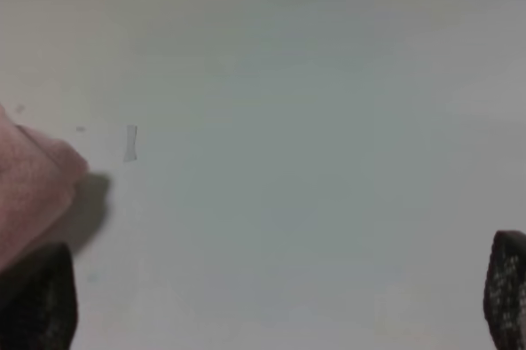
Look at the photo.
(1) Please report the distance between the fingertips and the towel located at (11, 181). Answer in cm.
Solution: 27.9
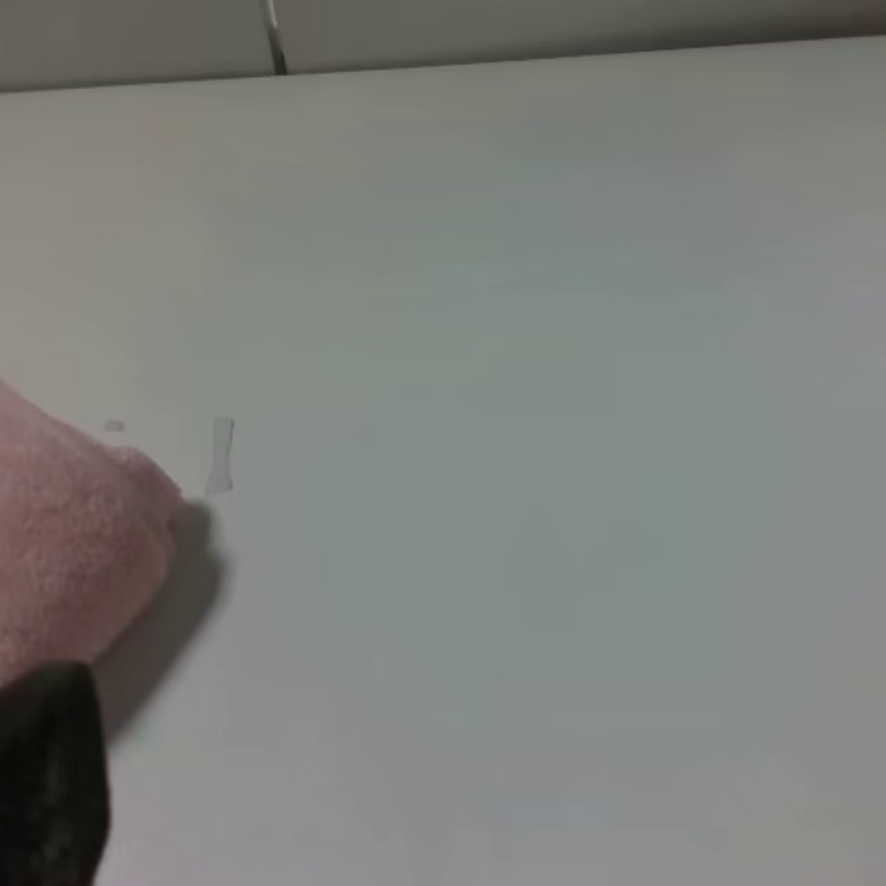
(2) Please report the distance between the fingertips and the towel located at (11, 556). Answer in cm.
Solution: 30.3
